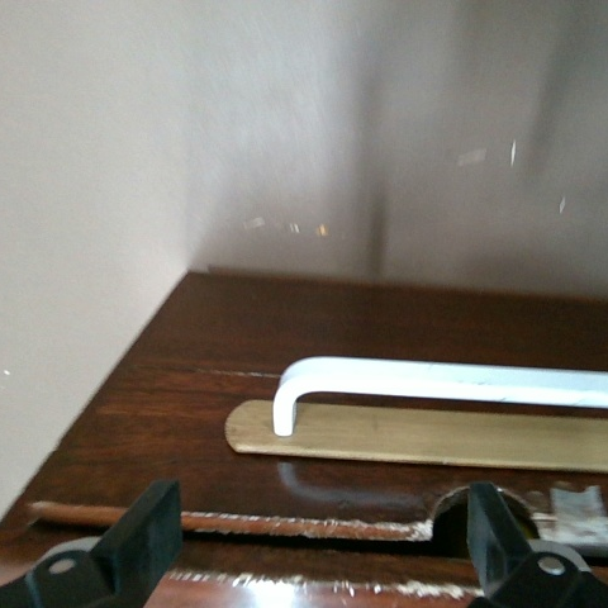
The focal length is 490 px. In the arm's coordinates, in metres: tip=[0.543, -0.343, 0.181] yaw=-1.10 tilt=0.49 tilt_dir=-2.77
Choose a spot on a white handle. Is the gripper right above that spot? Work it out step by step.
White handle: pixel (317, 374)
Spot straight below the gripper: (333, 425)
Error right in the picture ≈ -0.004 m
Error up in the picture ≈ 0.025 m
Picture right, in the arm's axes = (cos(yaw), sin(yaw)) = (cos(-1.10), sin(-1.10)) = (0.454, -0.891)
Picture up, in the arm's axes = (-sin(yaw), cos(yaw)) = (0.891, 0.454)
Move = error right · picture right + error up · picture up = -0.004 · (0.454, -0.891) + 0.025 · (0.891, 0.454) = (0.020, 0.015) m
Goal = tip + move = (0.543, -0.343) + (0.020, 0.015) = (0.563, -0.328) m
Length of the move = √(0.020² + 0.015²) = 0.025 m
Lined up (within 0.02 m)? 0.025 ≥ 0.02, so no
